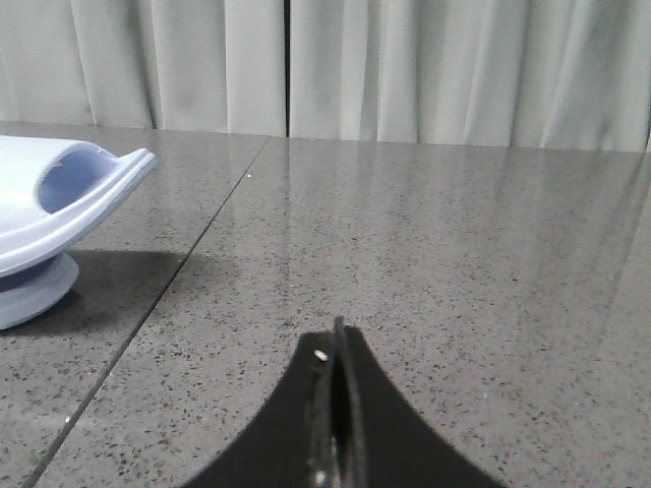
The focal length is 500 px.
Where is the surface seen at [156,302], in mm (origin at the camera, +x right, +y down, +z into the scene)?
(-102, 43, 310)

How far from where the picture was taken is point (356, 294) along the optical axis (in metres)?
0.325

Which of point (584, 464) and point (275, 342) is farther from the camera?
point (275, 342)

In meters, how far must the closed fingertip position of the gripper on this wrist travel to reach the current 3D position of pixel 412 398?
0.137

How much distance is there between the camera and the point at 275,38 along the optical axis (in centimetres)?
68.9

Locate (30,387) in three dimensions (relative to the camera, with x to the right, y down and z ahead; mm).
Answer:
(-137, 73, 238)

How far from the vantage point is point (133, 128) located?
0.739 metres

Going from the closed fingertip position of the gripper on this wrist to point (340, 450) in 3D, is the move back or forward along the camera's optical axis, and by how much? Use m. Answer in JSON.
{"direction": "back", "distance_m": 0.020}

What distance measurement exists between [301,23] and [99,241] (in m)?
0.429

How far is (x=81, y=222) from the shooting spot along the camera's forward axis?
255mm

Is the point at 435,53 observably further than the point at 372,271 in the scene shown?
Yes

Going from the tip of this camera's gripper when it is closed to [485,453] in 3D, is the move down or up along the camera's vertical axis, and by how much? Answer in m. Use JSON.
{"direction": "down", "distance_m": 0.061}

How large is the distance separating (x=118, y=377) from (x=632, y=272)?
35.0 cm

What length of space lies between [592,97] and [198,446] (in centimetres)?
69.4

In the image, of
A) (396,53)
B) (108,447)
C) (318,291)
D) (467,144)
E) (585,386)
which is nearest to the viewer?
(108,447)

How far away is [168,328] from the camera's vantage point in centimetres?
28.4

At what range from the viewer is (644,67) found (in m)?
0.657

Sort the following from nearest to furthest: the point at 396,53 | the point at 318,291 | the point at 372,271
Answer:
the point at 318,291, the point at 372,271, the point at 396,53

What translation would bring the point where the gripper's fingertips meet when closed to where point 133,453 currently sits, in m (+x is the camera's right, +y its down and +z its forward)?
(-0.079, 0.058, 0.088)

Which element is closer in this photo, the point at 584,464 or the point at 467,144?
the point at 584,464

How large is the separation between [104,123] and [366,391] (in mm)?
771

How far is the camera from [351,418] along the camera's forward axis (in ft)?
0.258

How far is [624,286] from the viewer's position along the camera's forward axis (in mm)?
349

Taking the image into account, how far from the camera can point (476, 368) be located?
262mm

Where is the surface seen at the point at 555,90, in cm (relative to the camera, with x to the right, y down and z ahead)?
(31.6, -19.1, 68.3)

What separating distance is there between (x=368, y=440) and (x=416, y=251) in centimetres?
32.5
